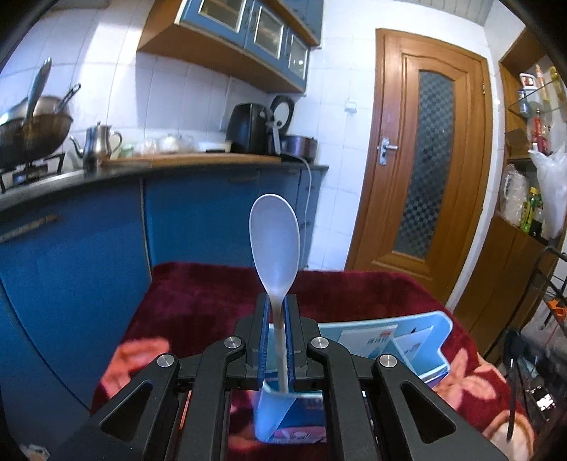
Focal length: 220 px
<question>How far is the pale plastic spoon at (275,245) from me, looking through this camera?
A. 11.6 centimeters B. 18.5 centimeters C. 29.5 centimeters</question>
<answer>A</answer>
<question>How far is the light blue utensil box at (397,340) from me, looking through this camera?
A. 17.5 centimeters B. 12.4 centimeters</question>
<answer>A</answer>
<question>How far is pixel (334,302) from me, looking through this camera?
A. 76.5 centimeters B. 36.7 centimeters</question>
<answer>B</answer>
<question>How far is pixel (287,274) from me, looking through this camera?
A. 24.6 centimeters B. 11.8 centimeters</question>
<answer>B</answer>
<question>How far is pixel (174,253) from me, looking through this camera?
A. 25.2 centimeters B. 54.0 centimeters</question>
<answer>B</answer>
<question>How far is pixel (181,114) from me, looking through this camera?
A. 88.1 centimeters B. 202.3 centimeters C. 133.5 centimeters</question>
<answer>A</answer>
